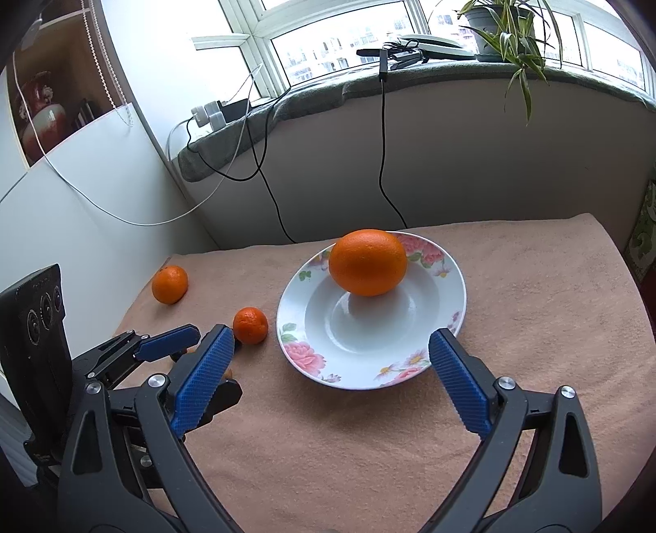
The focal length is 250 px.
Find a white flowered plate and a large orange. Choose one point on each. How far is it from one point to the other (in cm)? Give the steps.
White flowered plate: pixel (312, 353), depth ≈ 21.2 cm
Large orange: pixel (368, 261), depth ≈ 22.0 cm
Gap across the image ≈ 9.5 cm
Depth gap = 22.0 - 21.2 = 0.8 cm
Total distance = √(gap across the image² + depth gap²) = √(9.5² + 0.8²) = 9.5 cm
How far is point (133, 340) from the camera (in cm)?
15.2
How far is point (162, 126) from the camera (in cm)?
47.2
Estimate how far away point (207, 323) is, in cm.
31.6
